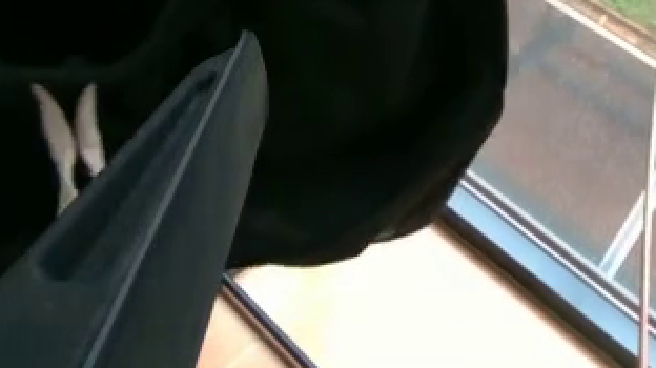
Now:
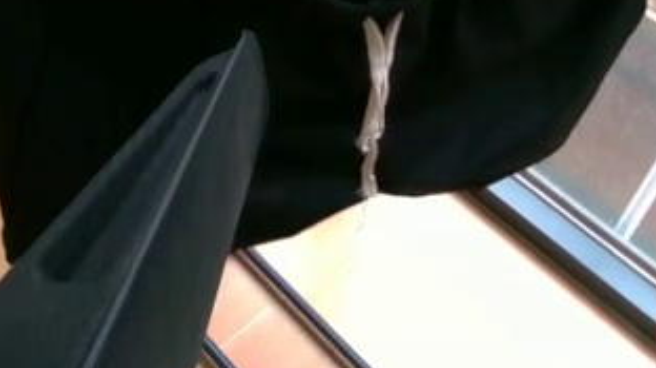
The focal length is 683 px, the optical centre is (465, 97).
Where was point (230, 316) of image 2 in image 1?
[214, 354]
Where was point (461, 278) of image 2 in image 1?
[447, 314]
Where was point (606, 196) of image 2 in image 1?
[590, 234]
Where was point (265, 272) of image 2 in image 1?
[249, 307]
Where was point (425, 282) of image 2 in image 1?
[411, 318]
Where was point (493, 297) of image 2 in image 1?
[479, 333]
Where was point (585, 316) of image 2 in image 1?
[572, 352]
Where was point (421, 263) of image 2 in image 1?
[407, 299]
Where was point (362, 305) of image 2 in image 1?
[347, 342]
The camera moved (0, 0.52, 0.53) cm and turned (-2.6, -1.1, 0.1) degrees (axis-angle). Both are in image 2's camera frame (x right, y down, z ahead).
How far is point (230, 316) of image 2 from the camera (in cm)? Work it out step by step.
Match in image 1: (214, 354)
Lens distortion: small
Corrected for the turn = (214, 354) rotated by (2.6, 1.1, -0.1) degrees = (233, 318)
Shift in x = 233 - 230 = 3 px, too small to triangulate
Depth ≈ 110.2 cm
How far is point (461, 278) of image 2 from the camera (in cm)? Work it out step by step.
Match in image 1: (447, 314)
Lens distortion: small
Corrected for the turn = (447, 314) rotated by (2.6, 1.1, -0.1) degrees = (461, 280)
Shift in y = 280 - 278 = 2 px, too small to triangulate
Depth ≈ 117.3 cm
